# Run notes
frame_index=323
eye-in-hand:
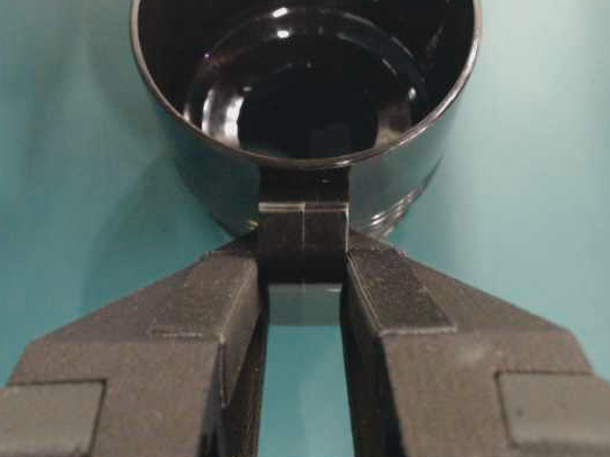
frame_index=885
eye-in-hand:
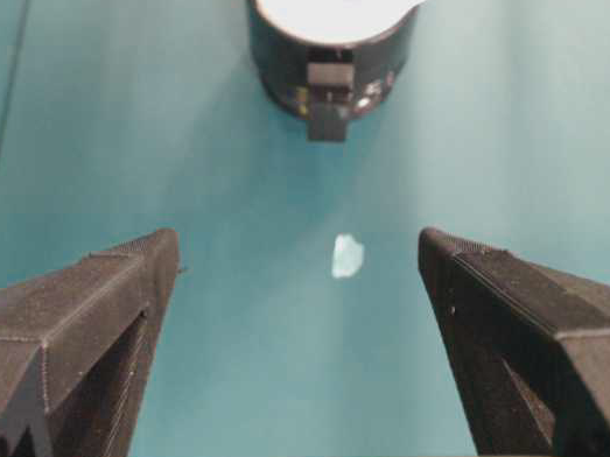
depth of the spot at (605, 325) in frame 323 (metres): 0.194
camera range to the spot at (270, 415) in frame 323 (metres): 0.189
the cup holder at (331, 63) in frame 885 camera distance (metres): 0.277
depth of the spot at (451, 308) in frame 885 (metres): 0.136
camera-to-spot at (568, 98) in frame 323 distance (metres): 0.214
